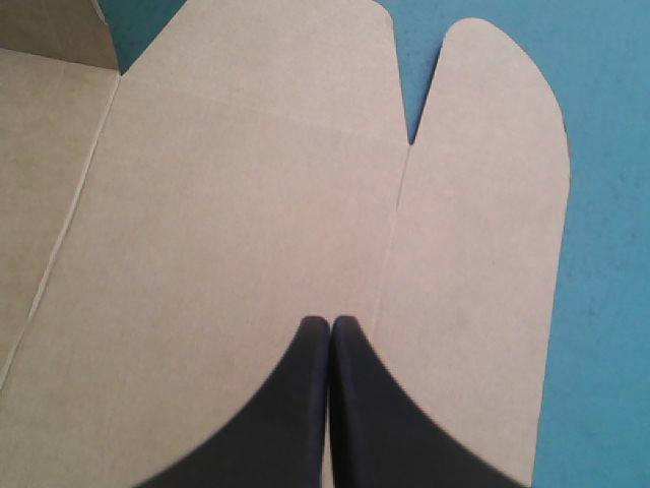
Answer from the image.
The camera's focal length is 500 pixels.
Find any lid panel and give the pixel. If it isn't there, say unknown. (233,202)
